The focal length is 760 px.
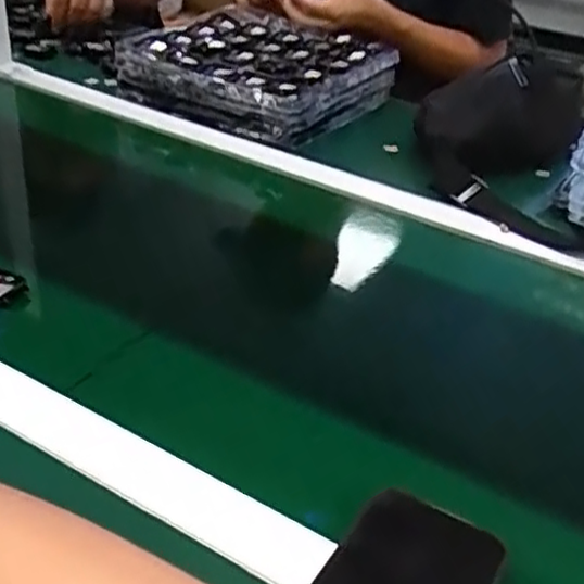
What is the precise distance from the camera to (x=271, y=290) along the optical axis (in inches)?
68.22

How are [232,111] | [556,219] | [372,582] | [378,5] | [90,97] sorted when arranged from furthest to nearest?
[378,5] > [90,97] > [232,111] > [556,219] > [372,582]

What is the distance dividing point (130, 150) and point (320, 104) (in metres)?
0.30

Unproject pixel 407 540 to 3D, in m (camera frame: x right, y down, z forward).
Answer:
(0.060, 0.129, 0.390)

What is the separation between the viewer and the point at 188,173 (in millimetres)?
1055

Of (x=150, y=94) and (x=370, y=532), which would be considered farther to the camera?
(x=150, y=94)

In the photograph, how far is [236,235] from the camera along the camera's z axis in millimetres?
1518

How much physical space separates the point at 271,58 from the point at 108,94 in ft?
0.75

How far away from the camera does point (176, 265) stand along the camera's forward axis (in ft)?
5.41

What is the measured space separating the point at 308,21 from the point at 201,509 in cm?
82.5

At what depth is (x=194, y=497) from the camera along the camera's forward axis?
0.43 meters

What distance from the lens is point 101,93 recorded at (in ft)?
3.39

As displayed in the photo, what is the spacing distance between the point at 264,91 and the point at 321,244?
0.73 metres

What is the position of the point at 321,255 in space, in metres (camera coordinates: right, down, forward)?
(0.064, -0.076, 1.620)

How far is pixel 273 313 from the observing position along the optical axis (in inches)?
70.84

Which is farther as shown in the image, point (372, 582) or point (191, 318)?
point (191, 318)

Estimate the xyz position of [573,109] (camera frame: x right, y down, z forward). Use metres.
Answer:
(0.358, -0.232, 0.971)

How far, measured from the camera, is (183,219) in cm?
147.6

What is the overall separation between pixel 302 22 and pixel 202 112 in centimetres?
23.3

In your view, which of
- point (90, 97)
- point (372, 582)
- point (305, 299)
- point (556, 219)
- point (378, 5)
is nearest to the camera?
point (372, 582)

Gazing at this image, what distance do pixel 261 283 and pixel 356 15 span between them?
0.73 meters

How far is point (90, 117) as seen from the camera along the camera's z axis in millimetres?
1010

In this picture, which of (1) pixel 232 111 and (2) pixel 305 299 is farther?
(2) pixel 305 299
